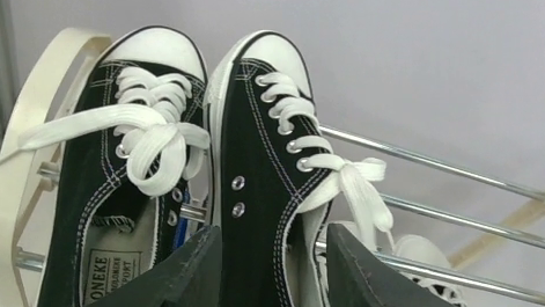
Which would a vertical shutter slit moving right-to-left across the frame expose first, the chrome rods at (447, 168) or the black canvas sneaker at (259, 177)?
The chrome rods
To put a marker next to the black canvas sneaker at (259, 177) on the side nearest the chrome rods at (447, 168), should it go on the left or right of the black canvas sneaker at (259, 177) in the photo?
Right
